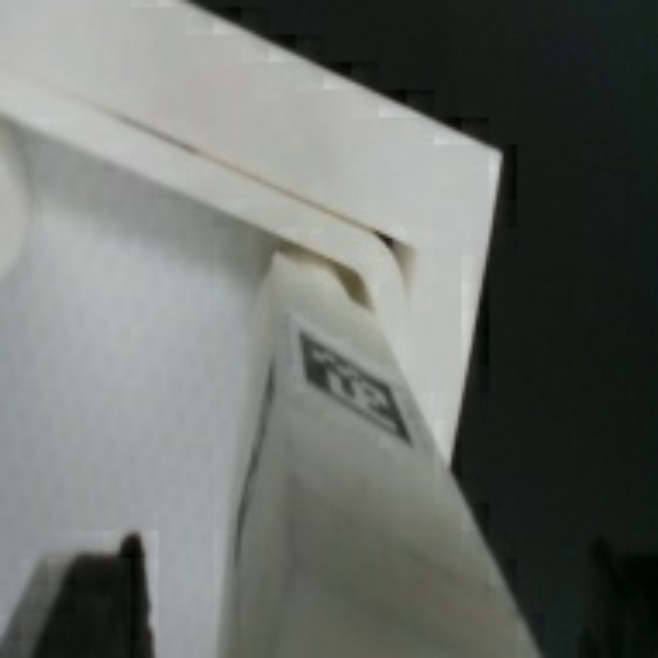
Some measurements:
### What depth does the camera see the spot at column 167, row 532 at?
18.4 cm

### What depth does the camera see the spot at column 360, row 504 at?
7.0 cm

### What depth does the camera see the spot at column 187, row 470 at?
18.2 cm

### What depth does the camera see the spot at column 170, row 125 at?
14.4 cm

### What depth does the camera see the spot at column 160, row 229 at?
17.1 cm

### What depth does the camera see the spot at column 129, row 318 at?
17.3 cm

